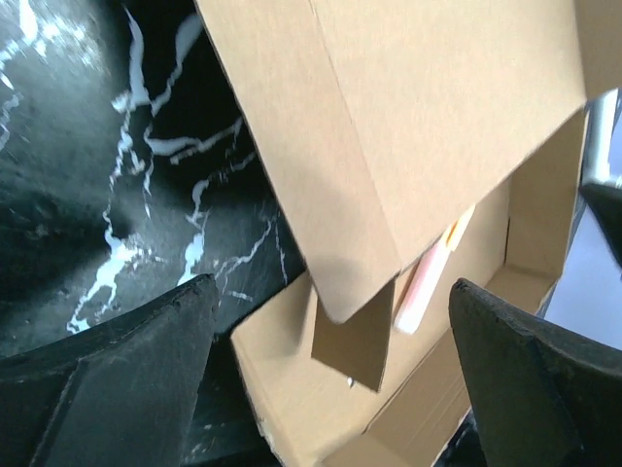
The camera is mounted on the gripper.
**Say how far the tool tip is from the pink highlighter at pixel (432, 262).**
Around 19.5 centimeters to the pink highlighter at pixel (432, 262).

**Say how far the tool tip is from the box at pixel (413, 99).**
Around 10.3 centimeters to the box at pixel (413, 99).

